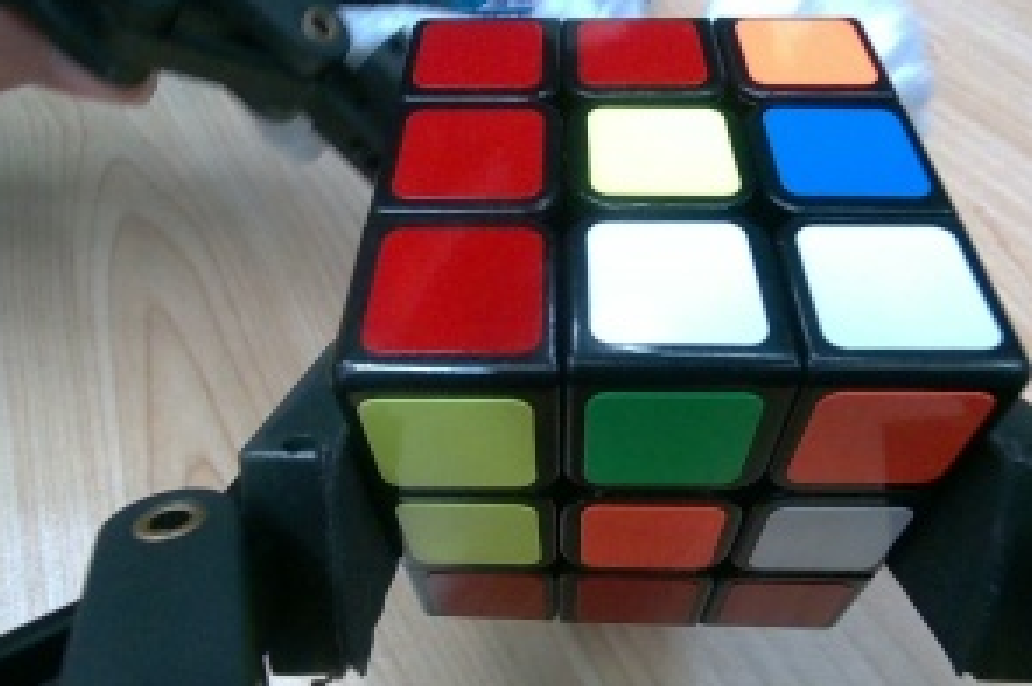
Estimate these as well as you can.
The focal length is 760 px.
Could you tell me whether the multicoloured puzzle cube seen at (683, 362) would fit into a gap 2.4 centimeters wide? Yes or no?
No
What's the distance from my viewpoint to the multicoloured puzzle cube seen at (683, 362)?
Roughly 5.4 centimeters from the viewpoint.
